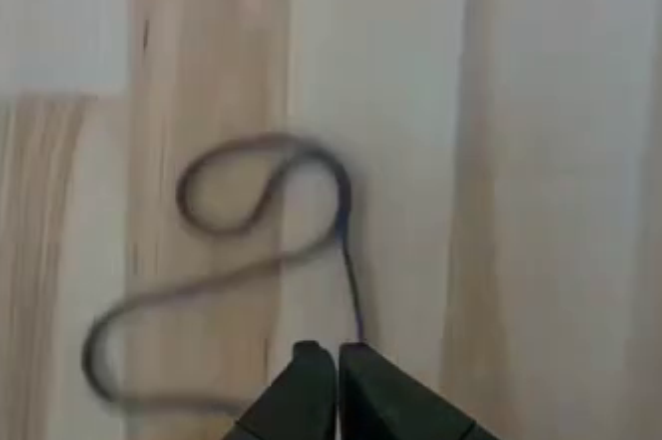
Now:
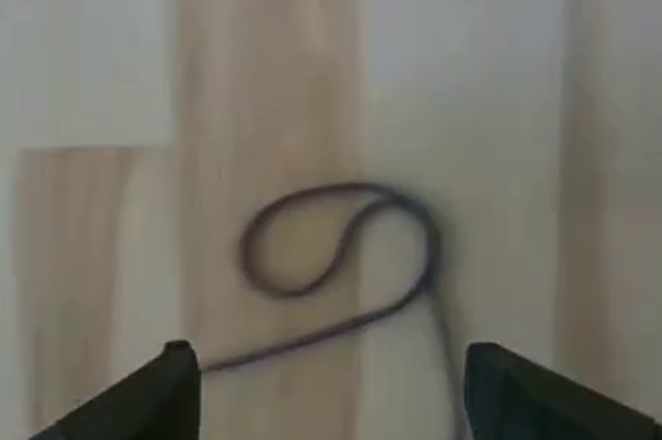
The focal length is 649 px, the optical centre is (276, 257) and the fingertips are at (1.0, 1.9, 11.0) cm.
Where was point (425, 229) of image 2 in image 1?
[339, 180]
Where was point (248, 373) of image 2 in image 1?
[179, 305]
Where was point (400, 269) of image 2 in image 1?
[316, 214]
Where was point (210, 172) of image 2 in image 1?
[156, 121]
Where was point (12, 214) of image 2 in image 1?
out of view
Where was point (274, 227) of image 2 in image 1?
[209, 174]
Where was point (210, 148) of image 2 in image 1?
[157, 101]
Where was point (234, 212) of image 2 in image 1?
[175, 156]
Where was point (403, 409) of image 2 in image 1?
[314, 340]
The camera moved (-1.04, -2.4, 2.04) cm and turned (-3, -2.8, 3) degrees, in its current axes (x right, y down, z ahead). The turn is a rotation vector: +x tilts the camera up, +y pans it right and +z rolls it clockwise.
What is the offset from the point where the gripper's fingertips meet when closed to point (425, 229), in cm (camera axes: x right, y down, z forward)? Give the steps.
In image 1: (339, 180)
Lens distortion: small
Without the rotation = (339, 180) rotated by (3, 2.8, -3) degrees = (367, 141)
Disparity in y = 141 − 229 = -88 px
Pixels from centre = 141 − 257 = -116 px
Depth = (focal length × move down − pixels from centre × move ahead) / disparity = (649 × (-2.4) − (-116) × 2.04) / (-88) = (-1557.6 − (-236.64)) / (-88) = -1320.96 / (-88) = 15.0 cm
Right of the camera = (x − centre x) × depth / focal length = (425 − 276) × 15.0 / 649 = 3.4 cm
Down from the camera = (y − centre y) × depth / focal length = (229 − 257) × 15.0 / 649 = -0.6 cm
Offset = (right, down, depth) − fingertips = (3.4, -0.6, 15.0) − (1.0, 1.9, 11.0) = (2.4, -2.5, 4.0) cm
Between the fingers? no
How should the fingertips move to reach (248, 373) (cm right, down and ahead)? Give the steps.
In image 1: (179, 305)
Lens distortion: small
Without the rotation = (179, 305) rotated by (3, 2.8, -3) degrees = (213, 275)
Disparity in y = 275 − 373 = -98 px
Pixels from centre = 275 − 257 = 18 px
Depth = (focal length × move down − pixels from centre × move ahead) / disparity = (649 × (-2.4) − 18 × 2.04) / (-98) = (-1557.6 − 36.72) / (-98) = -1594.32 / (-98) = 16.3 cm
Right of the camera = (x − centre x) × depth / focal length = (248 − 276) × 16.3 / 649 = -0.7 cm
Down from the camera = (y − centre y) × depth / focal length = (373 − 257) × 16.3 / 649 = 2.9 cm
Offset = (right, down, depth) − fingertips = (-0.7, 2.9, 16.3) − (1.0, 1.9, 11.0) = (-1.7, 1.0, 5.3) cm
Between the fingers? no
